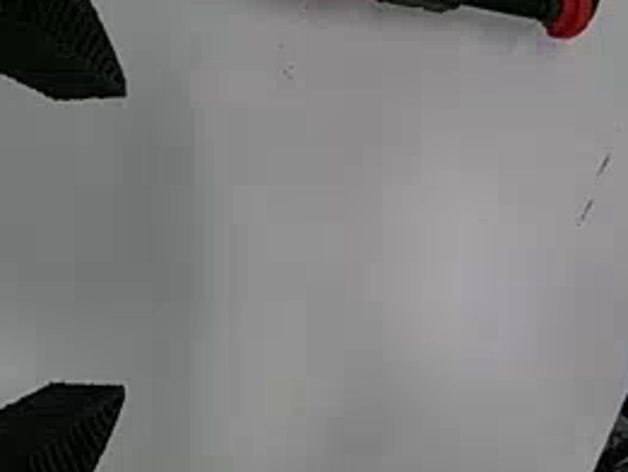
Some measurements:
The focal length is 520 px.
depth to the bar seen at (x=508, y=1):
272 millimeters
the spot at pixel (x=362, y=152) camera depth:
316 millimeters
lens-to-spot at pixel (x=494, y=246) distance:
386 millimeters
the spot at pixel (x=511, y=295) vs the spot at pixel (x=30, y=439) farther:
The spot at pixel (x=511, y=295)
